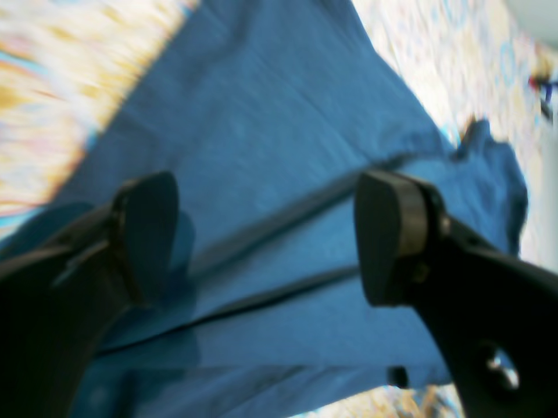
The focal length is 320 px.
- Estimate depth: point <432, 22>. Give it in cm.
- roughly 45.6 centimeters
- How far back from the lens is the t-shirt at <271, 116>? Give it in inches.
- roughly 10.2 inches
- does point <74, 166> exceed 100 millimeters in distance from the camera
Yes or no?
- yes
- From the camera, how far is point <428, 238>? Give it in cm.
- roughly 7.7 centimeters
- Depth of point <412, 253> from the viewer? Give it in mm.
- roughly 78 millimeters
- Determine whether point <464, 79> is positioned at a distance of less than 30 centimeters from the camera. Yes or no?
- no
